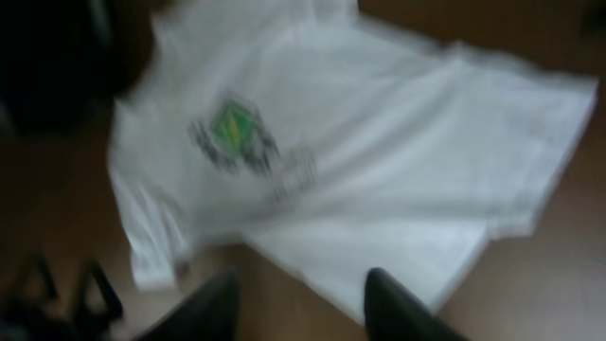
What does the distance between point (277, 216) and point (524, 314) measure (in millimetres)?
351

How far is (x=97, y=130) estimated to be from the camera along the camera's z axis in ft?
1.895

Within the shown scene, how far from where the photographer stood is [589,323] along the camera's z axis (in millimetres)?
368

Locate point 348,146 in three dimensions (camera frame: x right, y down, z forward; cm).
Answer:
(7.0, -3.3, 44.4)

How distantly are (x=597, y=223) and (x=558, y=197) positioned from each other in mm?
48

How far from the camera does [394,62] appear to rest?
1.388ft

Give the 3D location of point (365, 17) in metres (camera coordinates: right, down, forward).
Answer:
(0.093, -0.215, 0.432)

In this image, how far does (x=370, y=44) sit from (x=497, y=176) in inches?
9.63

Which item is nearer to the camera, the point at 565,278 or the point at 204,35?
the point at 565,278

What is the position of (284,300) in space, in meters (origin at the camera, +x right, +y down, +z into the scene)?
(-0.025, 0.206, 0.480)

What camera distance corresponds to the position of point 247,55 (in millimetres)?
485

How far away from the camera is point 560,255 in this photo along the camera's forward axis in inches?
14.74

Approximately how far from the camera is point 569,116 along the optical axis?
0.367 m

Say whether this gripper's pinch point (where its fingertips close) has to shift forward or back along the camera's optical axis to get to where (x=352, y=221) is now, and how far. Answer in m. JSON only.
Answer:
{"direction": "forward", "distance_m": 0.351}

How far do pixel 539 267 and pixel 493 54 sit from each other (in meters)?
0.275

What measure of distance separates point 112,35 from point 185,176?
0.290 m

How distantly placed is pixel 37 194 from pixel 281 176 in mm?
538

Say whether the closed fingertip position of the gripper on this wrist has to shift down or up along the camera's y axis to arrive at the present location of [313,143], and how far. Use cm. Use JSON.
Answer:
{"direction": "up", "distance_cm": 7.3}

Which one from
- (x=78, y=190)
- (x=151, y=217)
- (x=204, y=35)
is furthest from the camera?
(x=78, y=190)

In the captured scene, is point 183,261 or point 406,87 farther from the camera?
point 183,261

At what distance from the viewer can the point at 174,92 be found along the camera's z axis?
526 mm

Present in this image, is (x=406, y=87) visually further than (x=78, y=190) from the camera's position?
No

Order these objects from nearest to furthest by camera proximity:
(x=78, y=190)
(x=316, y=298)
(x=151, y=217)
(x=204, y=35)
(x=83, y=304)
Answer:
(x=83, y=304) < (x=316, y=298) < (x=204, y=35) < (x=151, y=217) < (x=78, y=190)

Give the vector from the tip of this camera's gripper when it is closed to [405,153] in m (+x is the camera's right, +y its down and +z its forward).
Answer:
(0.145, -0.056, 0.327)

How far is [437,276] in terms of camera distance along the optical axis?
0.416 metres

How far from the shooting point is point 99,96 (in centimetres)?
57.2

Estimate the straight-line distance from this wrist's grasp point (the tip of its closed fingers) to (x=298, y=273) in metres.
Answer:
0.397
